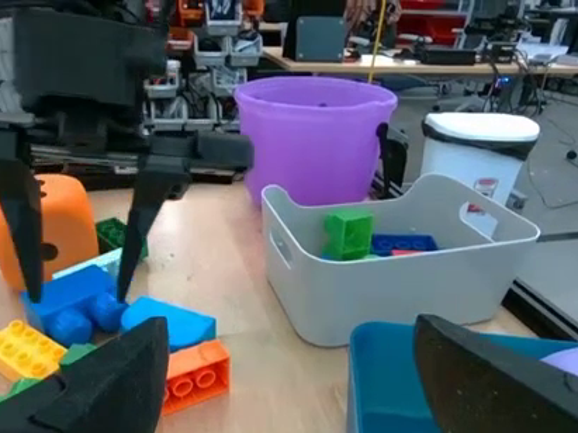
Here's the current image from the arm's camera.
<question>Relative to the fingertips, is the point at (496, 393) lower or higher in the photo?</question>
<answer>The point at (496, 393) is lower in the photo.</answer>
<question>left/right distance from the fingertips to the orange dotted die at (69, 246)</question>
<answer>My estimate is 0.160 m to the left.</answer>
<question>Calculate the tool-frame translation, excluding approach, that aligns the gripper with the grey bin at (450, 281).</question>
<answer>Move 0.136 m to the right and 0.076 m down.</answer>
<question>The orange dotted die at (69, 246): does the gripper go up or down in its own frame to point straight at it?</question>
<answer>Move down.</answer>
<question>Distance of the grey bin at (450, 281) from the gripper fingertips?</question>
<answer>0.254 m from the fingertips.</answer>
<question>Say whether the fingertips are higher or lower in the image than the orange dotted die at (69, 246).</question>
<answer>The fingertips are lower in the image.</answer>
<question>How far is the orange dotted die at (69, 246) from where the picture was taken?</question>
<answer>The depth is 0.384 m.</answer>
